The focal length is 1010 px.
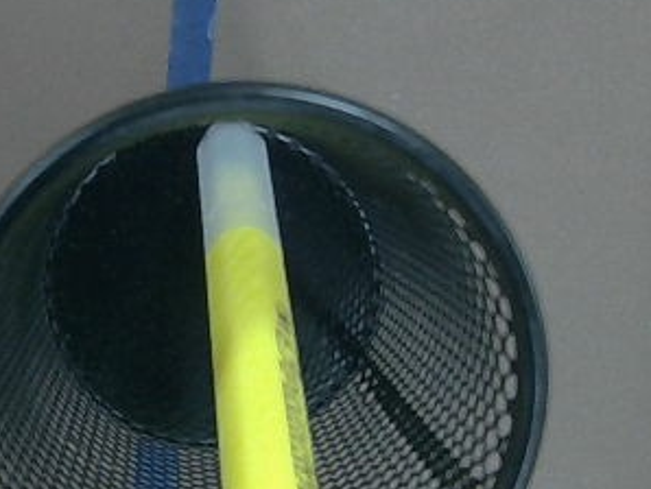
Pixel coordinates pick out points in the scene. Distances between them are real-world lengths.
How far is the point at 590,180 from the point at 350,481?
0.10 metres

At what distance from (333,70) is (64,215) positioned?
7.2 centimetres

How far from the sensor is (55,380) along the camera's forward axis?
218 millimetres

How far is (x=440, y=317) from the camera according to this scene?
193 mm

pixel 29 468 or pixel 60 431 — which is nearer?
pixel 29 468

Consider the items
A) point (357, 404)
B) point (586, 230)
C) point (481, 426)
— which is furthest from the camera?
point (586, 230)

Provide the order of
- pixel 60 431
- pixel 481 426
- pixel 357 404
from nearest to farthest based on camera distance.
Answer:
pixel 481 426 < pixel 60 431 < pixel 357 404

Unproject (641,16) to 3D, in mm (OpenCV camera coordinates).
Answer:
(74, -54, 251)

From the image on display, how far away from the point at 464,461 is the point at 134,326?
99 millimetres

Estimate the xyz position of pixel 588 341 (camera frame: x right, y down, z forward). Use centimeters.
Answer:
(6.5, 2.4, 26.1)

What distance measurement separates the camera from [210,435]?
24.5 centimetres

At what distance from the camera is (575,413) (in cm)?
26.3

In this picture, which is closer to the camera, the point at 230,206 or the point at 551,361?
the point at 230,206

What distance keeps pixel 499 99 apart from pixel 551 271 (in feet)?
0.15

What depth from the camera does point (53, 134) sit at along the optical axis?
23.3 cm

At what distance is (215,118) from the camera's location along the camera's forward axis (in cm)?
14.5

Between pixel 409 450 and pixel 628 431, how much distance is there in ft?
0.32

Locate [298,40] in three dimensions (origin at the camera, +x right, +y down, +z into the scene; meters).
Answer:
(-0.007, -0.048, 0.239)

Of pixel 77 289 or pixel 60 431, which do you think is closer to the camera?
pixel 60 431

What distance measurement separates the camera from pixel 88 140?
0.14 m

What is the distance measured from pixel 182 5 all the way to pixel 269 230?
2.61 inches

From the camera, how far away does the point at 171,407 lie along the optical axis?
0.24m

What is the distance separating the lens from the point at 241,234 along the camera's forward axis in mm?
194
